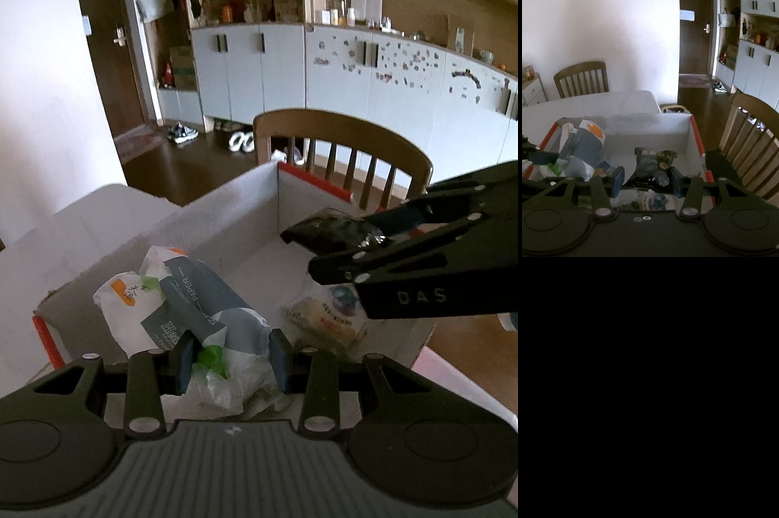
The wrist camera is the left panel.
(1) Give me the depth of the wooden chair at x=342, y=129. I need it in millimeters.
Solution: about 640 millimeters
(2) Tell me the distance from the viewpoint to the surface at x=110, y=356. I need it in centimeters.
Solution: about 24.6 centimeters
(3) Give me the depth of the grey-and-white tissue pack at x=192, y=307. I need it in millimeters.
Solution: about 147 millimeters
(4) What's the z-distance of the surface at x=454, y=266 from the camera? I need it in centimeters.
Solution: about 8.6 centimeters
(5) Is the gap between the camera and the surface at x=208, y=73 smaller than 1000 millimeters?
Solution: no
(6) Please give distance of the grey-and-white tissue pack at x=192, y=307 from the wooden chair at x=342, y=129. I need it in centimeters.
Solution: about 63.8 centimeters
